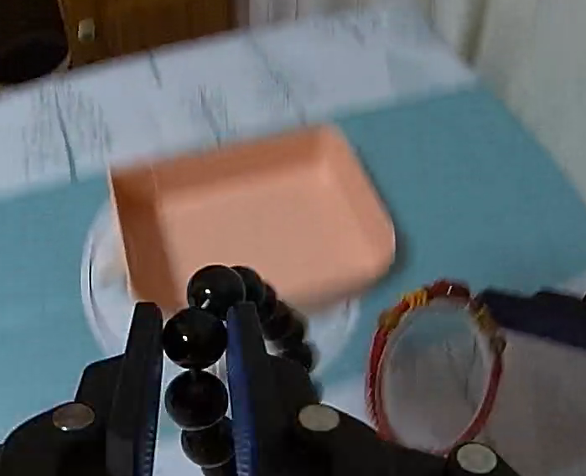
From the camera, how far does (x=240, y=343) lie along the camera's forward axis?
0.112 meters

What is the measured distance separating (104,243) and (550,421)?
1.179 feet

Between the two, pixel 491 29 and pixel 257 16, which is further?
pixel 257 16

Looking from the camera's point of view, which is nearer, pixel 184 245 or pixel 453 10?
pixel 184 245

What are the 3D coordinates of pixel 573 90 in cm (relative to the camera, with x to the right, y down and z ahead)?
(26.1, -12.2, 40.7)

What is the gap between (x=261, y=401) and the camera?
94 millimetres

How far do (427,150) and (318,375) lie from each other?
22.9cm

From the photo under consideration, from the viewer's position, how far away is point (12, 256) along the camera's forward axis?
1.155 feet

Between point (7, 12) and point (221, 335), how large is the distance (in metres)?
1.112

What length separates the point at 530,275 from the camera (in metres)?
0.391

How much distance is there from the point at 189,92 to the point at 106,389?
412 mm

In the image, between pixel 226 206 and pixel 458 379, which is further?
pixel 226 206

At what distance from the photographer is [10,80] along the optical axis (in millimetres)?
1049

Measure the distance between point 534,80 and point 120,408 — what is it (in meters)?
0.485

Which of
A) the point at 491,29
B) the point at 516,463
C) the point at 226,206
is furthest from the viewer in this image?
the point at 491,29

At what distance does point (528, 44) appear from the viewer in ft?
1.425

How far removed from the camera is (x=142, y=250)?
35.5 cm

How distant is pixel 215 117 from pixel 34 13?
73.4 cm

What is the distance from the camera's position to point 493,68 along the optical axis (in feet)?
1.697

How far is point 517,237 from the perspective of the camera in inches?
16.12

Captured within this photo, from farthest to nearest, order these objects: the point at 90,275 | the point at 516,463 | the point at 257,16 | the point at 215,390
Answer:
1. the point at 257,16
2. the point at 90,275
3. the point at 516,463
4. the point at 215,390

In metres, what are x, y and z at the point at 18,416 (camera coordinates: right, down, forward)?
(-0.173, 0.123, 0.290)

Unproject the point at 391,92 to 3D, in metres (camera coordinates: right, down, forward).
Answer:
(0.100, -0.139, 0.489)
